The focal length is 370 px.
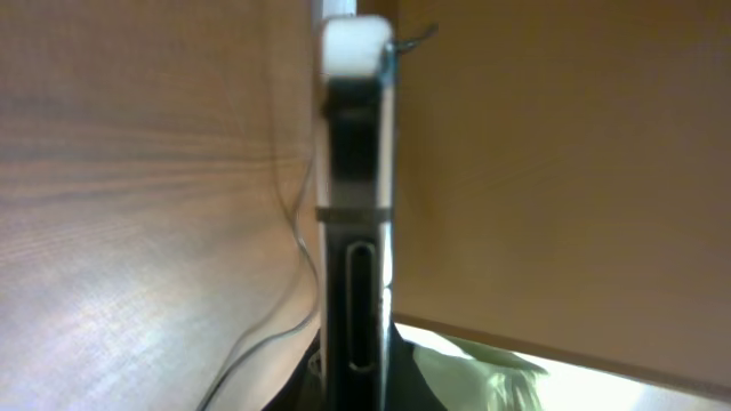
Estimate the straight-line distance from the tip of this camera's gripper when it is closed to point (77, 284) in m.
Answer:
0.19

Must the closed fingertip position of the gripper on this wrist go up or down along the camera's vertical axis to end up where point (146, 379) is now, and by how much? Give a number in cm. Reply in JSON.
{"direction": "down", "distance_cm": 8.5}

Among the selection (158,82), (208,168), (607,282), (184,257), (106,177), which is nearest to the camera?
(106,177)

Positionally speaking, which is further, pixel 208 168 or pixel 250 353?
pixel 250 353

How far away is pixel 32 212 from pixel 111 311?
7.5 cm

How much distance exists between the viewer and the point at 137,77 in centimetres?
23.2

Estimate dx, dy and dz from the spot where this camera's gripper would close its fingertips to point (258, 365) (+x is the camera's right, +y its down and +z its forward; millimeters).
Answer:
(-114, 137, 298)

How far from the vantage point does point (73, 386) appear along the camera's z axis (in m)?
0.20

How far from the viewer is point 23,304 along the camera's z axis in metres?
0.18

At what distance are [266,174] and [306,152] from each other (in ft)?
0.32

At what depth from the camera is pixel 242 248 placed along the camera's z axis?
352 mm

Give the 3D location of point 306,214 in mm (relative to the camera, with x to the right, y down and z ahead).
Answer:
(-78, 10, 483)

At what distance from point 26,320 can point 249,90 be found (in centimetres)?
24.1

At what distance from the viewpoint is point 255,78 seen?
0.35m

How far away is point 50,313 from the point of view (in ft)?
0.62

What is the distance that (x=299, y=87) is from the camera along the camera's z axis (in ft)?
1.46

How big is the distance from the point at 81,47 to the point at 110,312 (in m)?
0.15

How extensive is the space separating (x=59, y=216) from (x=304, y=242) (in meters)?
0.31

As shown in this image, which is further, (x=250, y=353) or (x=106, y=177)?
(x=250, y=353)

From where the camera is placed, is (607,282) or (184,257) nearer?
(184,257)

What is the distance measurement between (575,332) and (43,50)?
86.5 centimetres

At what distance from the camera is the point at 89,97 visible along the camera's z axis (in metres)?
0.20

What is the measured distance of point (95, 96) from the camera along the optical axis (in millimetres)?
206

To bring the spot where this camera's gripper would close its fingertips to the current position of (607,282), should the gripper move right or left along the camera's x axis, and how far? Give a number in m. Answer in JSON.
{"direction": "right", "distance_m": 0.449}

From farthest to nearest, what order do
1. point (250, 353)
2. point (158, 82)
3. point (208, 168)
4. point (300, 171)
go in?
point (300, 171) > point (250, 353) > point (208, 168) > point (158, 82)

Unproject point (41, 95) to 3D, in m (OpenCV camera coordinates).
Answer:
(-0.160, -0.055, 0.181)

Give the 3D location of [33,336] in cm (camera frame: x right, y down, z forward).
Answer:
(-16.7, 6.5, 18.4)
